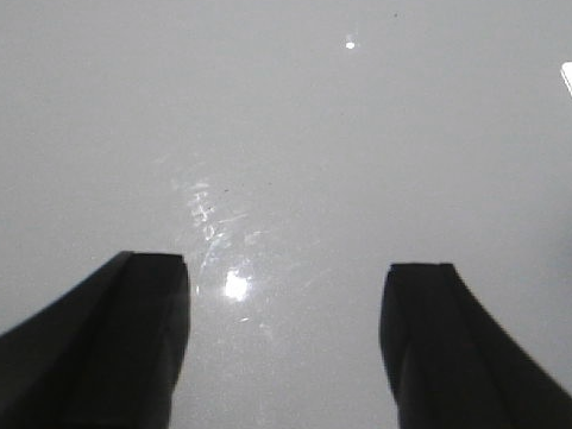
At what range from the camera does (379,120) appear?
0.44 m

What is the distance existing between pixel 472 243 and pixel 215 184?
0.567 feet

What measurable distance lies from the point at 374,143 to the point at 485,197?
8.7cm

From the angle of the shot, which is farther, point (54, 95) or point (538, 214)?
point (54, 95)

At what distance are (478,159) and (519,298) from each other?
0.11 metres

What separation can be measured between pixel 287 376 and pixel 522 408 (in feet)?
0.82

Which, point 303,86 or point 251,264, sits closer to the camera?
point 251,264

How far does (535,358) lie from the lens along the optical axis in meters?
0.32

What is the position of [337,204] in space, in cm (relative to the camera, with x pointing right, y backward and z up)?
(3.4, -38.9, 0.6)

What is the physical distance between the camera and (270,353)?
326 mm

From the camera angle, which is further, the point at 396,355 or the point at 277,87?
the point at 277,87

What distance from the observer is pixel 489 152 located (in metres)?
0.42

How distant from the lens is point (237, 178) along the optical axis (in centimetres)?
40.2

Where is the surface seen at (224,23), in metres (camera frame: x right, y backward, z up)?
(-0.056, -0.515, 0.173)

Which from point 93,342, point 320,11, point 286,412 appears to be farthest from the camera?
point 320,11

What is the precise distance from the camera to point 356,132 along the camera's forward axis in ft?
1.41

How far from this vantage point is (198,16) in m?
0.52

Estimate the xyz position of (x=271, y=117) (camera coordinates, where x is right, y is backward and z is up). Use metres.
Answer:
(-0.011, -0.440, 0.074)

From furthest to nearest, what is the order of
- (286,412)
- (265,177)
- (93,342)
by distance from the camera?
1. (265,177)
2. (286,412)
3. (93,342)

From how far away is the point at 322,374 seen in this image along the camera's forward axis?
1.047ft

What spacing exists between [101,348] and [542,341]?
29.9 centimetres

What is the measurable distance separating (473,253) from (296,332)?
0.12 metres

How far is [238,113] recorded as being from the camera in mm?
443
